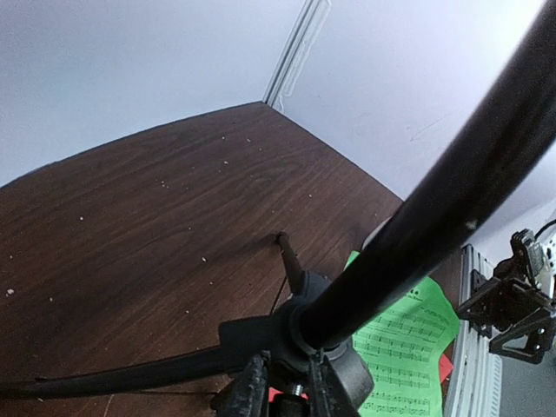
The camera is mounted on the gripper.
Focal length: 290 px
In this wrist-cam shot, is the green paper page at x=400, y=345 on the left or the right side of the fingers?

right

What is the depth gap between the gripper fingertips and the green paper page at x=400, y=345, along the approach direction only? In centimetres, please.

21 centimetres

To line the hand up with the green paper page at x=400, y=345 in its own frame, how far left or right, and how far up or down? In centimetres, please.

17 centimetres right / 25 centimetres down

